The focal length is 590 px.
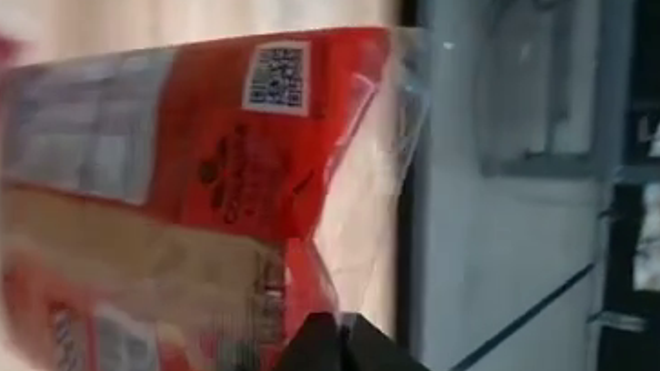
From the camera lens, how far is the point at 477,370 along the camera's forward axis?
2.791m

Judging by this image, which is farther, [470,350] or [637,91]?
[470,350]

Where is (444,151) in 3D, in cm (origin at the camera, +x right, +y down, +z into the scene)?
(44.8, -12.9, 240.1)

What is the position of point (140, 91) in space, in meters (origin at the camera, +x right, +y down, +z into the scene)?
(-0.046, -0.023, 0.143)

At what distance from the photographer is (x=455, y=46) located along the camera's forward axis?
2393 mm

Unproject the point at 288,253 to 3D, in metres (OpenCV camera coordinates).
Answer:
(-0.008, 0.013, 0.110)

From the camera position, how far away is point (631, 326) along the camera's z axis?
3.493 metres

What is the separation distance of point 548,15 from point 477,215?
90.6 centimetres

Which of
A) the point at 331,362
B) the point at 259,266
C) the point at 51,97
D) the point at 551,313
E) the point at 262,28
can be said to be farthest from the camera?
the point at 551,313

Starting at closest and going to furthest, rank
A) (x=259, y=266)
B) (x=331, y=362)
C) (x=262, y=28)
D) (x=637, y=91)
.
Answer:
(x=331, y=362) → (x=259, y=266) → (x=262, y=28) → (x=637, y=91)

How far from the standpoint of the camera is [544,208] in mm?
3402

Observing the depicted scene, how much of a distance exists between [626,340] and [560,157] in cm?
146.4

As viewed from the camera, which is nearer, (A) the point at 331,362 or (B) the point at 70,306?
(A) the point at 331,362

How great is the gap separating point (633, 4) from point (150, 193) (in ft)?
8.824

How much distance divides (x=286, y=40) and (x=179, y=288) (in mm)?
57

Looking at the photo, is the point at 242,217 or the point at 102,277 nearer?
the point at 242,217

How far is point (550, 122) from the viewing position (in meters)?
2.818

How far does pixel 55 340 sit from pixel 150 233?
5.8 centimetres

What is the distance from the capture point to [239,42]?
128 mm

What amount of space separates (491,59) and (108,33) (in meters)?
2.578

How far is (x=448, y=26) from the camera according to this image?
2.338 meters

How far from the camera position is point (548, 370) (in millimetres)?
3483

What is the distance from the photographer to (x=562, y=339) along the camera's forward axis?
3620mm
